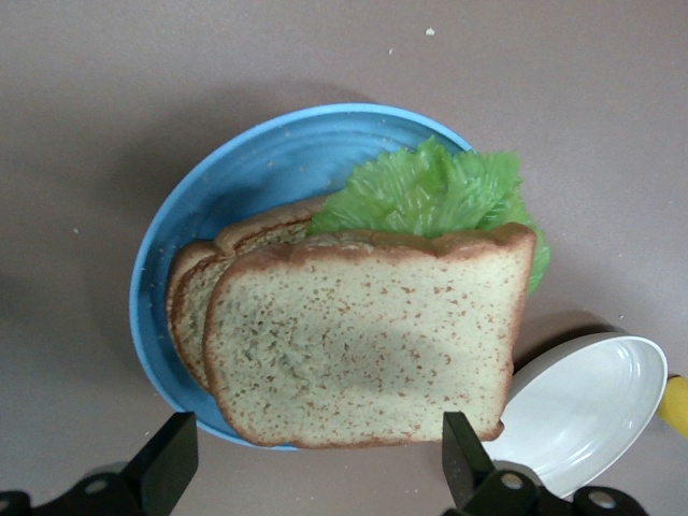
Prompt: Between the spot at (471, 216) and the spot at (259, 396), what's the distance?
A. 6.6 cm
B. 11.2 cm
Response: B. 11.2 cm

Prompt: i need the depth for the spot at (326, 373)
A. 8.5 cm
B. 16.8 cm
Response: B. 16.8 cm

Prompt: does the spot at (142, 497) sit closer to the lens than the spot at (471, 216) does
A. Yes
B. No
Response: A. Yes

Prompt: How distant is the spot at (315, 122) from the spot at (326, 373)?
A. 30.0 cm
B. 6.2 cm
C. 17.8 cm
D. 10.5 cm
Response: D. 10.5 cm

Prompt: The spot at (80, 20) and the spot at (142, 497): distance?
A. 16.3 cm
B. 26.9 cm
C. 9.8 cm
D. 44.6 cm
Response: A. 16.3 cm

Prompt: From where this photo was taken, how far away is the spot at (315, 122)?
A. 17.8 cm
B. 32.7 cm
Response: A. 17.8 cm

